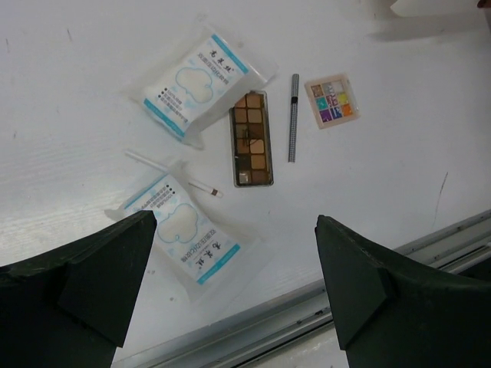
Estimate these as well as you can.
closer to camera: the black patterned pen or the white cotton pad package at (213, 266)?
white cotton pad package
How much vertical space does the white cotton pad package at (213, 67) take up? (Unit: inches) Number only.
1.5
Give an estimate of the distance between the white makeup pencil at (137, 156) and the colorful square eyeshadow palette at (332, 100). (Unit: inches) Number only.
11.4
